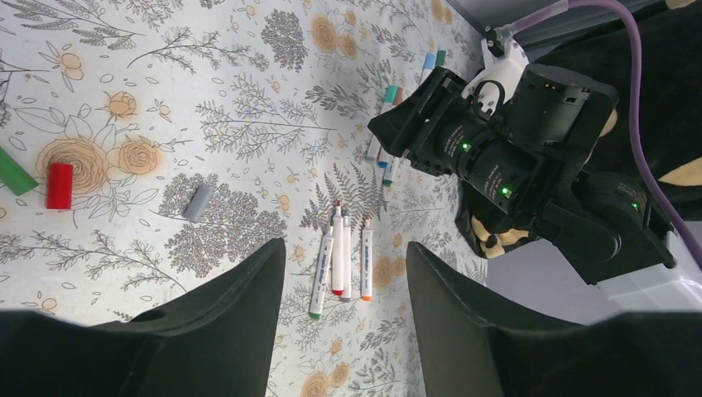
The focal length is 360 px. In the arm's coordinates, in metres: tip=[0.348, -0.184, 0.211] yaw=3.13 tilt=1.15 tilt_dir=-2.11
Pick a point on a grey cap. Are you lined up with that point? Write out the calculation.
Grey cap: pixel (194, 212)
Spot straight below the gripper: (161, 230)
Error right in the image ≈ 0.025 m
Error up in the image ≈ 0.014 m
Image right, in the arm's axes = (cos(yaw), sin(yaw)) = (cos(3.13), sin(3.13)) = (-1.000, 0.012)
Image up, in the arm's axes = (-sin(yaw), cos(yaw)) = (-0.012, -1.000)
Move = error right × image right + error up × image up = 0.025 × (-1.000, 0.012) + 0.014 × (-0.012, -1.000) = (-0.025, -0.014) m
New position = tip + move = (0.348, -0.184) + (-0.025, -0.014) = (0.323, -0.198) m
Distance to move = √((-0.025)² + (-0.014)²) = 0.029 m
Lined up (within 0.02 m)? 0.029 ≥ 0.02, so no
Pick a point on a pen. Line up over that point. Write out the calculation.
Pen: pixel (328, 240)
Spot straight below the gripper: (161, 230)
Error right in the image ≈ 0.177 m
Error up in the image ≈ -0.017 m
Image right, in the arm's axes = (cos(yaw), sin(yaw)) = (cos(3.13), sin(3.13)) = (-1.000, 0.012)
Image up, in the arm's axes = (-sin(yaw), cos(yaw)) = (-0.012, -1.000)
Move = error right × image right + error up × image up = 0.177 × (-1.000, 0.012) + (-0.017) × (-0.012, -1.000) = (-0.177, 0.019) m
New position = tip + move = (0.348, -0.184) + (-0.177, 0.019) = (0.171, -0.165) m
Distance to move = √((-0.177)² + 0.019²) = 0.178 m
Already lined up (within 0.02 m)? 0.178 ≥ 0.02, so no
